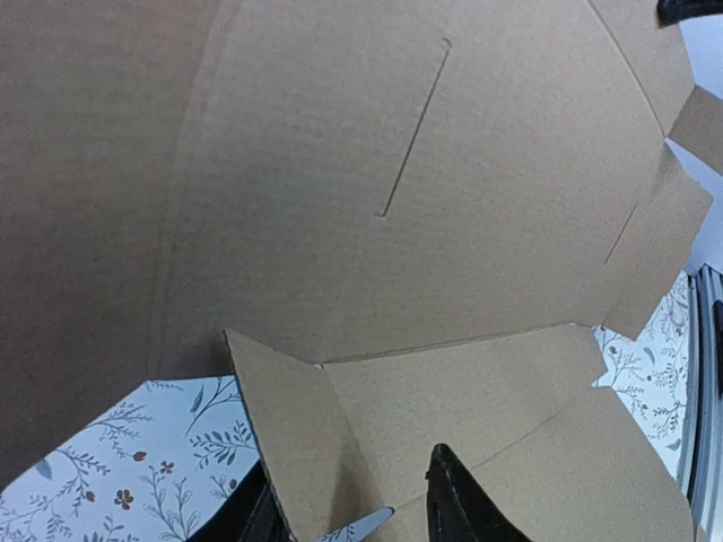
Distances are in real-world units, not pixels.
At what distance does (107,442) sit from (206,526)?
28.4cm

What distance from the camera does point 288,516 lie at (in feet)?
0.227

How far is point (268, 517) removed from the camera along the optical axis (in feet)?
0.226

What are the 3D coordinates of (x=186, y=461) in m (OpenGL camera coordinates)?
(-0.133, -0.153, -0.254)

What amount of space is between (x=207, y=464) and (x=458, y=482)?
0.253m

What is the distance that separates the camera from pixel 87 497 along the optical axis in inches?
8.35

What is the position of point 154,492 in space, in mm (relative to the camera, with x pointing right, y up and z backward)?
(-155, -173, -229)

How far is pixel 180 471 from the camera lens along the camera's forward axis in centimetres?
24.6

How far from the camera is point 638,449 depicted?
258 mm

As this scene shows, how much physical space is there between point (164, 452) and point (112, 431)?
0.176ft

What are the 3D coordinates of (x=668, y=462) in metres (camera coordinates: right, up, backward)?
(0.304, -0.194, -0.258)

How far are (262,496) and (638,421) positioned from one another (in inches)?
15.49

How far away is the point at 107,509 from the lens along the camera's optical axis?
0.688ft

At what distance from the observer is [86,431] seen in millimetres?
253

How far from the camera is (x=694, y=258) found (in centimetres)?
52.5

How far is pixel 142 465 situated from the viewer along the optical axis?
24.3cm
